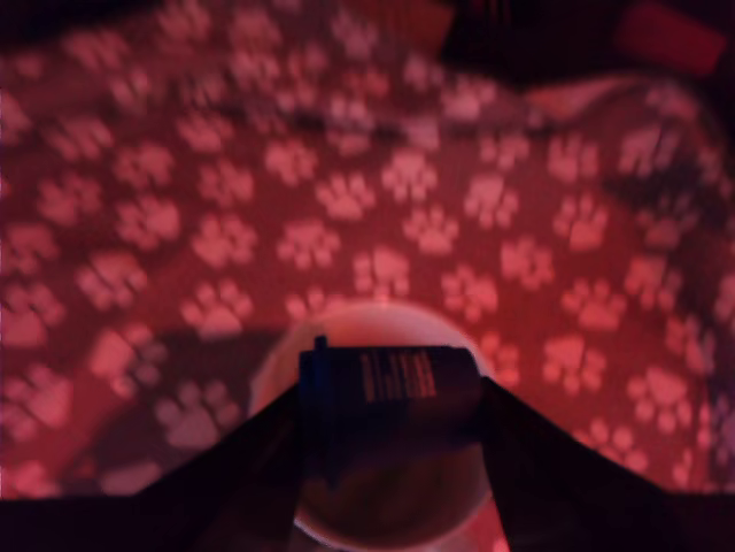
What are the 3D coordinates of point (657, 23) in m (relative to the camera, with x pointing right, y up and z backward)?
(0.533, 0.479, -0.967)

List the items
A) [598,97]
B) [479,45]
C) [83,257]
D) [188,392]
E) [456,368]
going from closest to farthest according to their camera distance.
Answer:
[456,368], [188,392], [83,257], [598,97], [479,45]

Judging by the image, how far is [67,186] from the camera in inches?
11.39

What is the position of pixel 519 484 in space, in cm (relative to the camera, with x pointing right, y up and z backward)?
(2.7, -3.7, -9.5)

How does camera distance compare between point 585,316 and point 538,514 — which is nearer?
point 538,514

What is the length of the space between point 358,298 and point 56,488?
155mm

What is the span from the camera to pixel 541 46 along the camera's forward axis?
1.213 feet

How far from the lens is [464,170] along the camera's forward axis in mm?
318

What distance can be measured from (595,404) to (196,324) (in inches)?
7.86

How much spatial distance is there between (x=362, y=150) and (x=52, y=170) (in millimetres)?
178

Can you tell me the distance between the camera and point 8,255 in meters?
0.263

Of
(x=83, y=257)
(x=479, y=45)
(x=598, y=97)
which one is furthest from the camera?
(x=479, y=45)

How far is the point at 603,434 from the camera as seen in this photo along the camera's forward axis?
24.8cm

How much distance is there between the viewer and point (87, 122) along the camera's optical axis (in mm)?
300

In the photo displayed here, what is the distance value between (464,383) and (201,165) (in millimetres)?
244

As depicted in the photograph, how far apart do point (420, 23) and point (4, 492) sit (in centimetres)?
39.0

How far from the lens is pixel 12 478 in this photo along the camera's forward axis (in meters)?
0.211

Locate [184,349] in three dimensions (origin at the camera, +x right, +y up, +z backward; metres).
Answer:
(-0.089, -0.033, -0.248)

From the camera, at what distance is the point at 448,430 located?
0.117 m

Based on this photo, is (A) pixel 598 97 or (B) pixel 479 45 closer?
(A) pixel 598 97

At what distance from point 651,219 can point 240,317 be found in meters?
0.240

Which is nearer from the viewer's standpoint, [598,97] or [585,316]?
[585,316]

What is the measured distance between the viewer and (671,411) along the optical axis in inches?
10.16
